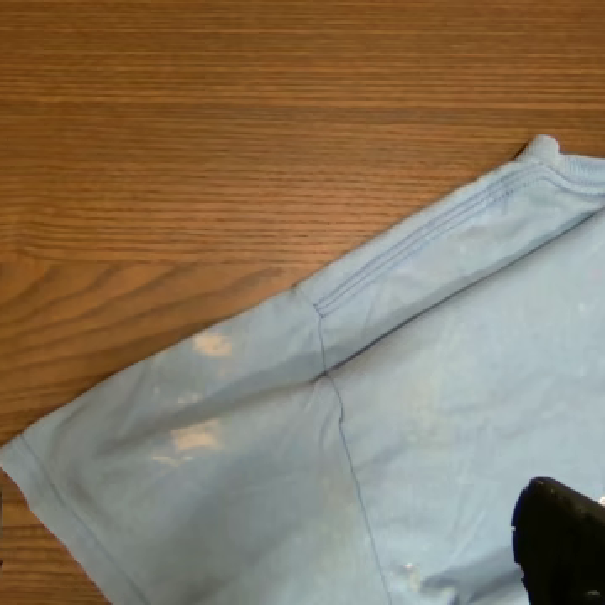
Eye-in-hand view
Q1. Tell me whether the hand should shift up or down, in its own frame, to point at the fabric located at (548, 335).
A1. down

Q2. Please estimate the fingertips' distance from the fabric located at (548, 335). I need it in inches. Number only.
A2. 9.8

